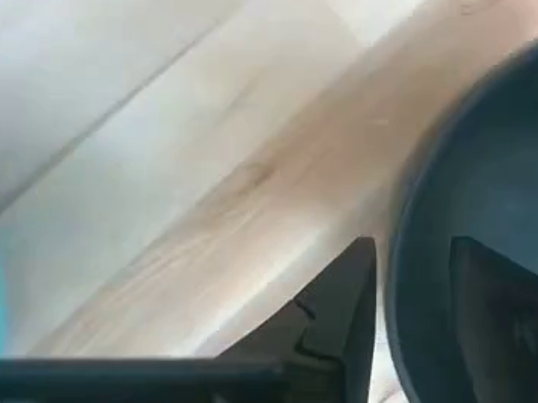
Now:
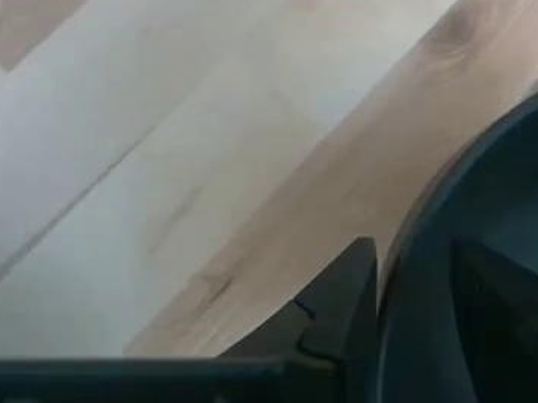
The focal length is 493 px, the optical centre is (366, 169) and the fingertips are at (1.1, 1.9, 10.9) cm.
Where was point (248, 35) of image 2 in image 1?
out of view
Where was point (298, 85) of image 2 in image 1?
[345, 1]
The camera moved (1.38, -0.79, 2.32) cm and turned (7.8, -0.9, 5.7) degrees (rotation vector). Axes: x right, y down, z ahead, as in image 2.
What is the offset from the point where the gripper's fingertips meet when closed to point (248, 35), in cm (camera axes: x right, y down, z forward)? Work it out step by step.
Same point in image 1: out of view, so can't triangulate
Estimated depth ≈ 17.0 cm
Right of the camera = (x − centre x) × depth / focal length = (248 − 366) × 17.0 / 493 = -4.1 cm
Down from the camera = (y − centre y) × depth / focal length = (35 − 169) × 17.0 / 493 = -4.6 cm
From the fingertips = (right, down, depth) − fingertips = (-4.1, -4.6, 17.0) − (1.1, 1.9, 10.9) = (-5.2, -6.5, 6.1) cm
If I closed now, would that point be between the fingertips? no
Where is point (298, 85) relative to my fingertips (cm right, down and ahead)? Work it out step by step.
Same point in image 1: (345, 1)
Lens distortion: small
Without the rotation = (345, 1) rotated by (-7.8, 0.9, -5.7) degrees = (341, 75)
Parallax in x = 341 − 298 = 43 px
Pixels from centre = 341 − 366 = -25 px
Depth = (focal length × move right − pixels from centre × move ahead) / parallax = (493 × 1.38 − (-25) × 2.32) / 43 = (680.34 − (-58)) / 43 = 738.34 / 43 = 17.2 cm
Right of the camera = (x − centre x) × depth / focal length = (298 − 366) × 17.2 / 493 = -2.4 cm
Down from the camera = (y − centre y) × depth / focal length = (85 − 169) × 17.2 / 493 = -2.9 cm
From the fingertips = (right, down, depth) − fingertips = (-2.4, -2.9, 17.2) − (1.1, 1.9, 10.9) = (-3.5, -4.8, 6.3) cm
If I closed now, would that point be between the fingertips? no
